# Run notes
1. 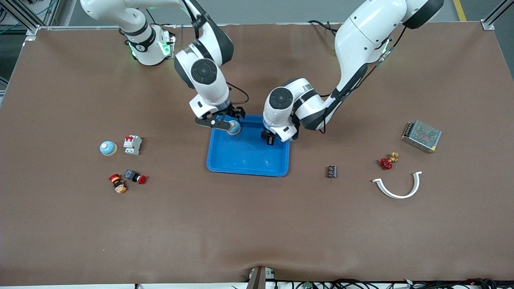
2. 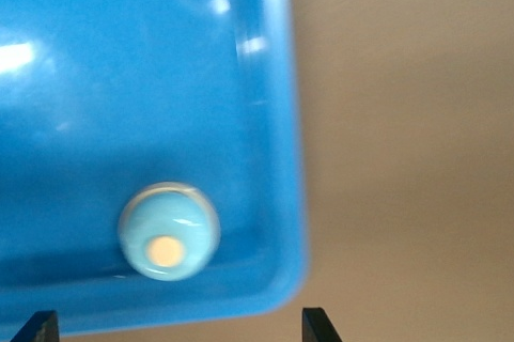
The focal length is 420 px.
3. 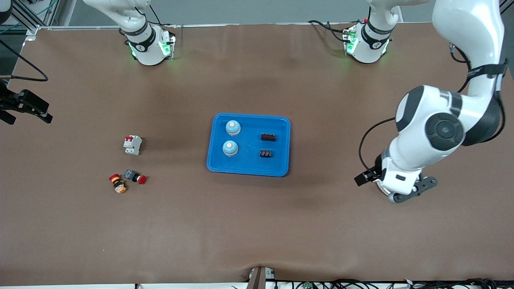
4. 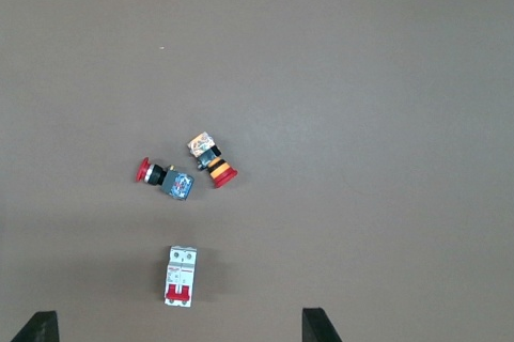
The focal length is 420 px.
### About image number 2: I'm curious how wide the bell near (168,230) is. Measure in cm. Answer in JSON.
{"result_cm": 6.6}

